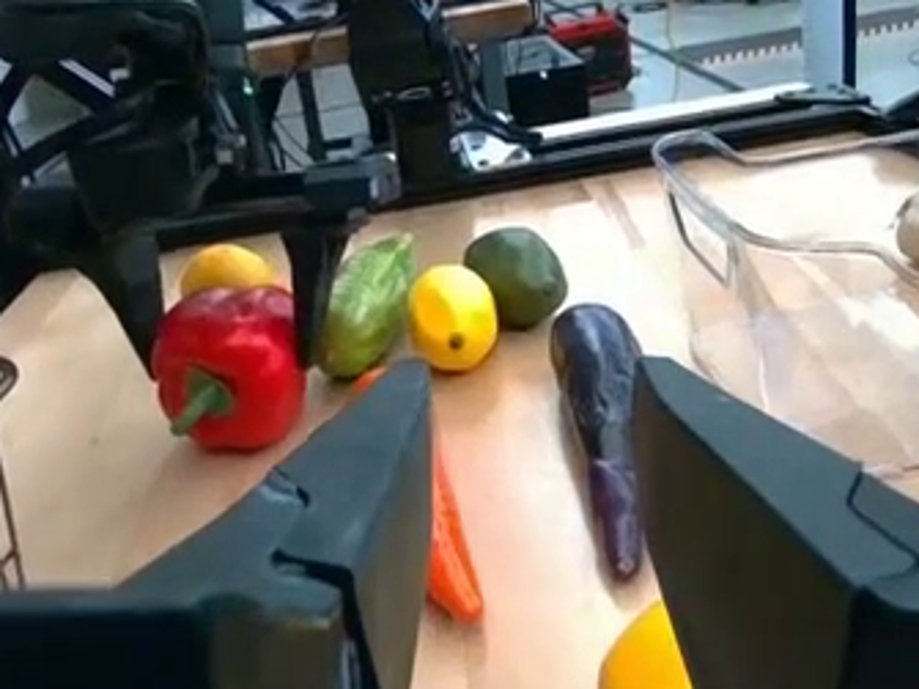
> With the camera held level facing south, which way from centre lies the red pepper at x=229, y=369, west or east? Answer in JSON.
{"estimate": "east"}
> Turning the camera which way, left or right, would fail to move the red pepper at x=229, y=369 toward the centre of the frame? Answer in JSON.
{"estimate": "right"}
